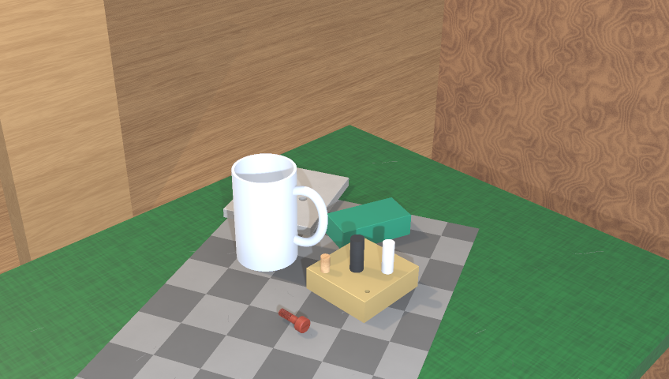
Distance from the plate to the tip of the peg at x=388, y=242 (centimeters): 3.5
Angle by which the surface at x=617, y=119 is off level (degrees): 90
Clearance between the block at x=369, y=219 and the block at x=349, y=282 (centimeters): 1.3
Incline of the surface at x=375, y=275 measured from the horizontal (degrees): 0
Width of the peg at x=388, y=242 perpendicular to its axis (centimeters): 1.2
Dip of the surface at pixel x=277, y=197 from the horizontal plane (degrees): 90
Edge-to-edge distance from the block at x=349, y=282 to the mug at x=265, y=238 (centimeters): 1.9
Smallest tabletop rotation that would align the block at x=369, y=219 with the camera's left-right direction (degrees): 27
